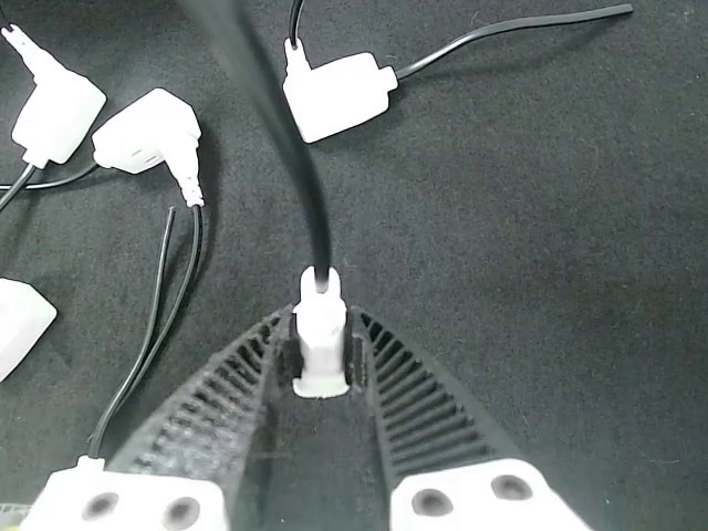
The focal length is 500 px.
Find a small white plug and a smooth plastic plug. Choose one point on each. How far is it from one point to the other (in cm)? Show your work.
Small white plug: pixel (340, 94), depth ≈ 25.1 cm
Smooth plastic plug: pixel (321, 312), depth ≈ 12.3 cm
Gap across the image ≈ 9.5 cm
Depth gap = 25.1 - 12.3 = 12.8 cm
Total distance = √(gap across the image² + depth gap²) = √(9.5² + 12.8²) = 15.9 cm
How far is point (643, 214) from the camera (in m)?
0.232
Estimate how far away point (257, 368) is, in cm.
10.8
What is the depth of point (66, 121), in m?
0.281
